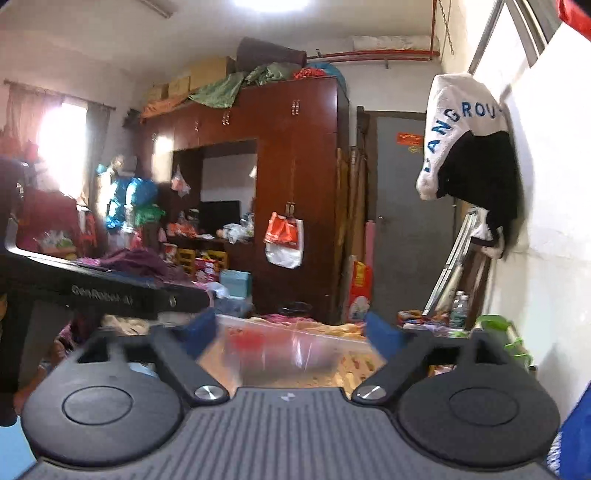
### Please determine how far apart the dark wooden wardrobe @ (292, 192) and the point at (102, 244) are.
about 2.54 metres

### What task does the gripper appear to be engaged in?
Possibly approaching a plastic basket

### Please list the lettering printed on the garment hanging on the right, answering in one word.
Wangrous

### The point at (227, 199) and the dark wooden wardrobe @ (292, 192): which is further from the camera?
the point at (227, 199)

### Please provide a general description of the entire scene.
The photo shows a cluttered domestic room with a large piece of brown furniture along the far wall, boxes and bundles piled on top of it, and a bright window on the left. A garment hangs on the right beside a grey door, and many household items are spread about. Dark gripper parts with blue tips occupy the foreground.

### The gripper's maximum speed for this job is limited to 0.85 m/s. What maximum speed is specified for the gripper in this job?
0.85 m/s

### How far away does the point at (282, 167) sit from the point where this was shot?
about 2.44 metres

